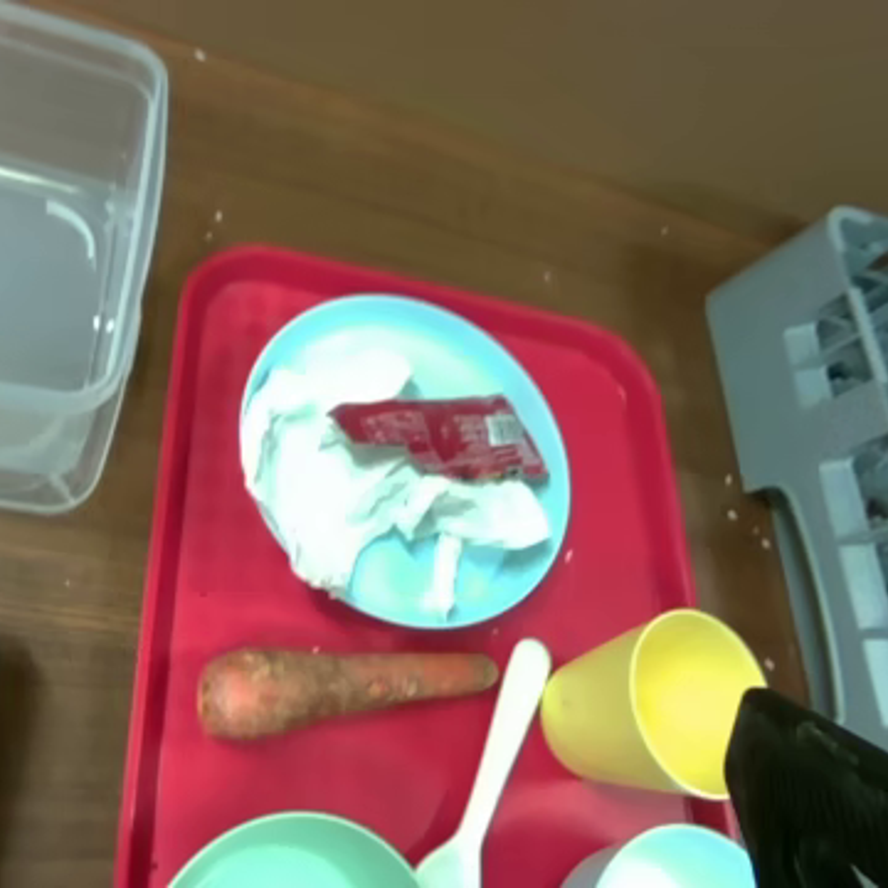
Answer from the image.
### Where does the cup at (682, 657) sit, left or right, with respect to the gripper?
right

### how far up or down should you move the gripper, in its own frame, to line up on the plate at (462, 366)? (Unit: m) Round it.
down 0.09 metres

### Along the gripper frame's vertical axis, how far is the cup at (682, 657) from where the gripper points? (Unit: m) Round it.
down 0.18 metres

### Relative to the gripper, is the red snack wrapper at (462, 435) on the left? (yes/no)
no

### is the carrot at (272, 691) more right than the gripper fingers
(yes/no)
no

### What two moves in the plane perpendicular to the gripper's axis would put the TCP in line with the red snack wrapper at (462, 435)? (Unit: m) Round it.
right 0.06 metres / down 0.10 metres

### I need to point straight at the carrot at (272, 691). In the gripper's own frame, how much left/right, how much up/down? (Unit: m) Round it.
left 0.03 metres / down 0.16 metres

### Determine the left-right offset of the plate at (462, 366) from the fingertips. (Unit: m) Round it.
right 0.07 metres

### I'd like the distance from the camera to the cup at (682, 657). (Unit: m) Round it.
approx. 0.37 metres

